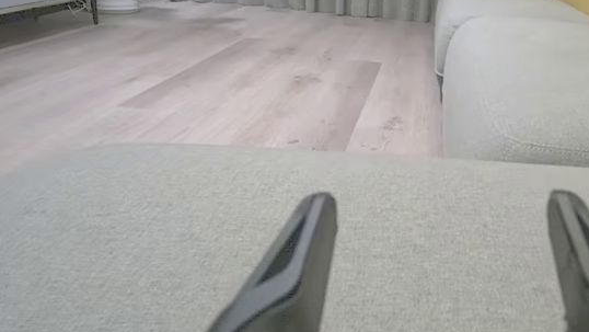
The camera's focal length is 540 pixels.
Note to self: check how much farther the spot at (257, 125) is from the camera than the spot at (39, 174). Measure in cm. 116.2
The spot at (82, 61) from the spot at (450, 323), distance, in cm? 224.6
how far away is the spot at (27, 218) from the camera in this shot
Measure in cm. 40.6
